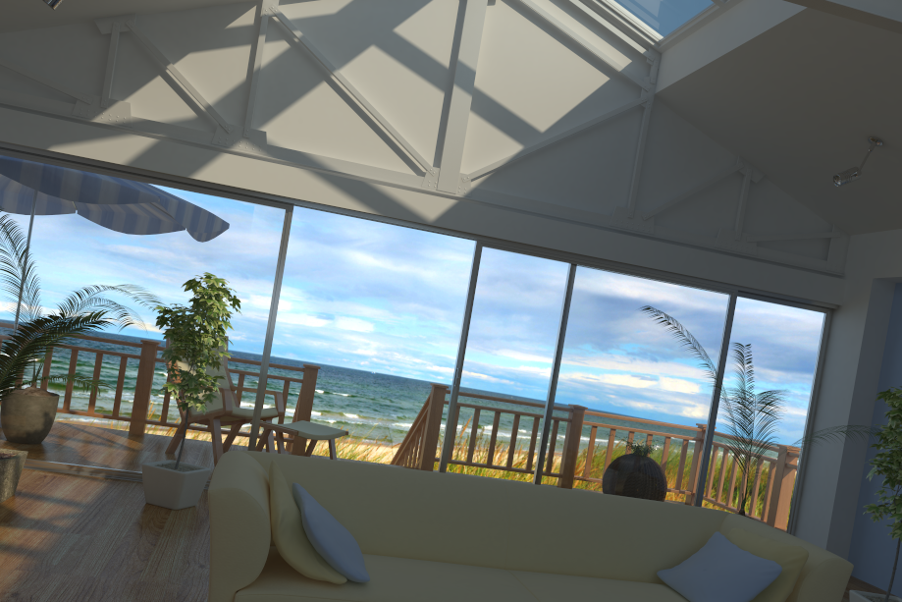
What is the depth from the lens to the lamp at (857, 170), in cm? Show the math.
Edge pixels: (880, 139), (836, 186)
Actual size across the line of sight ≈ 40.0 cm
Size in the image = √((880 - 836)² + (186 - 139)²) = 64 px
Focal length ≈ 870 px
Distance from the camera = focal length × actual size / size in the image = 870 × 40.0 / 64 = 543.8 cm
